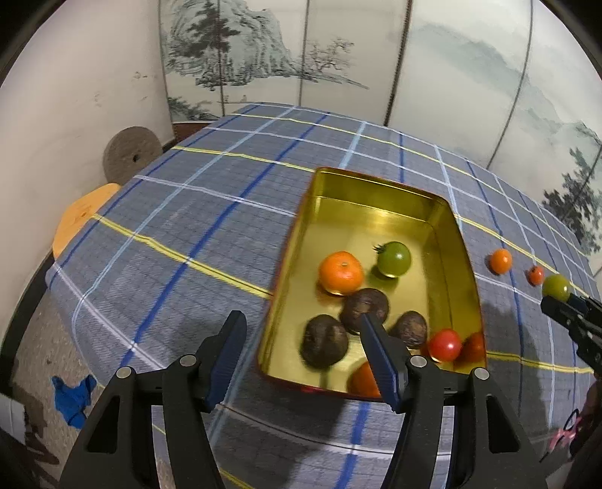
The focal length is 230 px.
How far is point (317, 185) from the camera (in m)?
0.276
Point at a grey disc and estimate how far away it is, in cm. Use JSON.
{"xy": [130, 152], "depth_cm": 106.1}
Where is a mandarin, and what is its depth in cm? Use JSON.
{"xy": [341, 273], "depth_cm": 19.2}
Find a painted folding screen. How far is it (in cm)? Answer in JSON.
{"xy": [263, 56], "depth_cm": 85.3}
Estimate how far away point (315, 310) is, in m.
0.201
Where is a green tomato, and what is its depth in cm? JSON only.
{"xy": [394, 258], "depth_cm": 20.8}
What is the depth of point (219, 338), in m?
0.088
